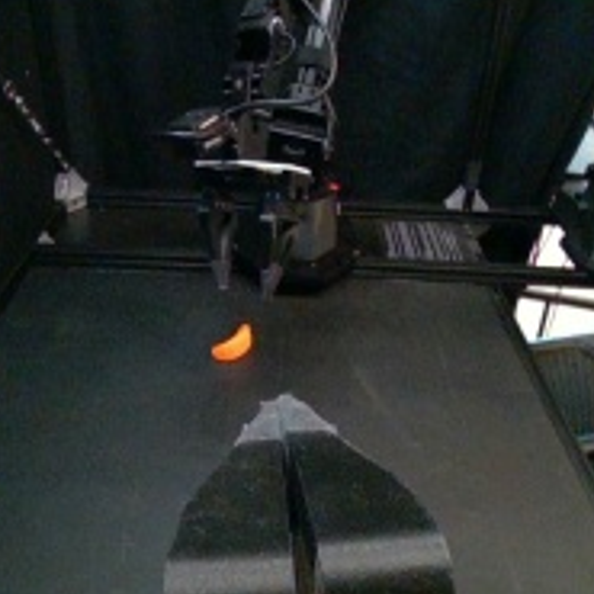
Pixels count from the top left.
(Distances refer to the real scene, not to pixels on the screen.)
the spot at pixel [52, 383] ↔ the spot at pixel [194, 425] distance - 0.220 m
d(the spot at pixel [553, 553], the spot at pixel [78, 380]) - 0.601 m
distance between the spot at pixel [393, 136] and the spot at pixel [27, 467] - 0.813 m
the spot at pixel [78, 380] z-depth - 0.683 m
the spot at pixel [194, 425] depth beyond the spot at pixel [557, 589] - 0.129 m
the spot at pixel [52, 383] depth estimate - 0.677 m
measured depth of the spot at pixel [393, 136] - 1.055 m
